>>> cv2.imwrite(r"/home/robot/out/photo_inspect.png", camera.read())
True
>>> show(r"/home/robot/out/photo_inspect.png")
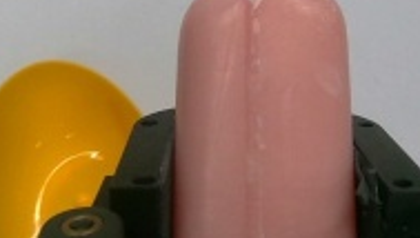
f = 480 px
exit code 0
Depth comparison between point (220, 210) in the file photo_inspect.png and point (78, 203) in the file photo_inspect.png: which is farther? Point (78, 203) in the file photo_inspect.png lies farther out.
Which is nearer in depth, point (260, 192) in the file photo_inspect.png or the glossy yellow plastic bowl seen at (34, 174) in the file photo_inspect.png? Looks like point (260, 192) in the file photo_inspect.png.
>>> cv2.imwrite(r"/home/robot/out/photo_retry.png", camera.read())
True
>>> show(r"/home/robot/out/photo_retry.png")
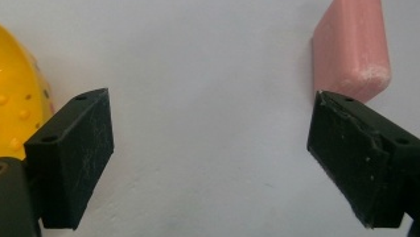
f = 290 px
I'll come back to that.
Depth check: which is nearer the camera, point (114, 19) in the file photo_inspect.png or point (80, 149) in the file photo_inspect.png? Point (80, 149) in the file photo_inspect.png is nearer.
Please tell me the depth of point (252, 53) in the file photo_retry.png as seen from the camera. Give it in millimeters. Somewhere near 237 millimetres.
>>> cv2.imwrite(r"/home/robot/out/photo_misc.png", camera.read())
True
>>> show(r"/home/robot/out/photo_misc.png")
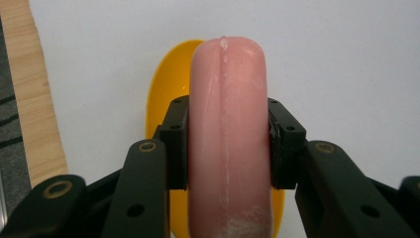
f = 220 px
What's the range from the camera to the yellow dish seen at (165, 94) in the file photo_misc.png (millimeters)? The yellow dish seen at (165, 94) in the file photo_misc.png sits about 134 millimetres away.
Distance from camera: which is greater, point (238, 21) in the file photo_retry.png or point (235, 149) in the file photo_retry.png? Probably point (238, 21) in the file photo_retry.png.
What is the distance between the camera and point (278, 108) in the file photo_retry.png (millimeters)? I'd say 220 millimetres.
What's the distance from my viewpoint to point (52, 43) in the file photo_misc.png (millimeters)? I'd estimate 191 millimetres.
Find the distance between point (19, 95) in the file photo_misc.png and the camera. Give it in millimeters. 186 millimetres or so.
